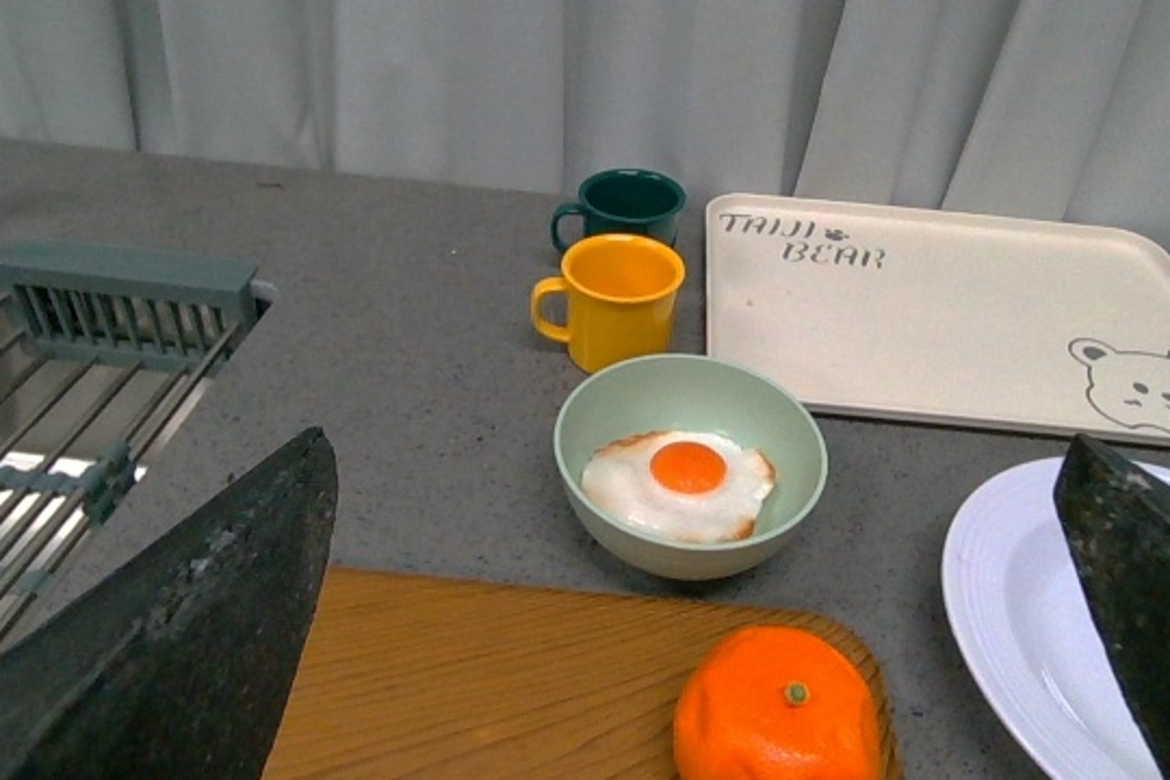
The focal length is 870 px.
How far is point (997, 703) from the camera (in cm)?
34.2
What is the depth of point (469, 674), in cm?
36.2
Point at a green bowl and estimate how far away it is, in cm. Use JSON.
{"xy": [690, 564], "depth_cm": 38.0}
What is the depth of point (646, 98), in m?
0.72
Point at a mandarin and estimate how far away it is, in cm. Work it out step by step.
Position in the image: (778, 724)
Endpoints: (674, 717), (880, 717)
Size in the image = 880 − 674 = 206 px
Real size ≈ 7.4 cm
Depth = focal length × real size ÷ size in the image = 870 × 7.4 ÷ 206 = 31.3 cm
